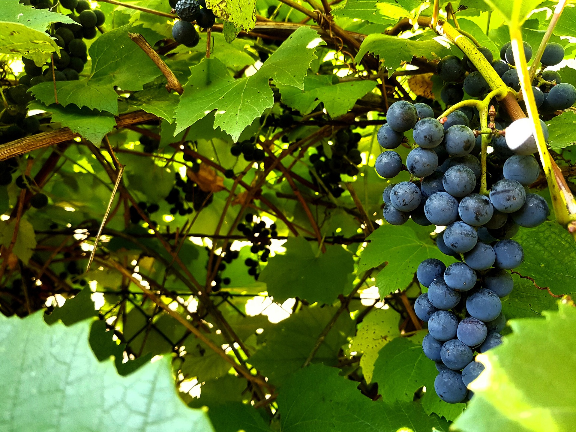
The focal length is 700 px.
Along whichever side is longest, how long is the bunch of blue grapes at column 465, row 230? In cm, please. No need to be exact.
I'd put the bunch of blue grapes at column 465, row 230 at 14 cm.
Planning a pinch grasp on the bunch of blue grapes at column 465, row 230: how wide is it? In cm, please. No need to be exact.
Around 7 cm across.
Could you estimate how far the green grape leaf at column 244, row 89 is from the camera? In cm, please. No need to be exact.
It's roughly 44 cm from the lens.
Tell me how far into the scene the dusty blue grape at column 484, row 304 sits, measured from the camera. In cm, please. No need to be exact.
33 cm from the camera.
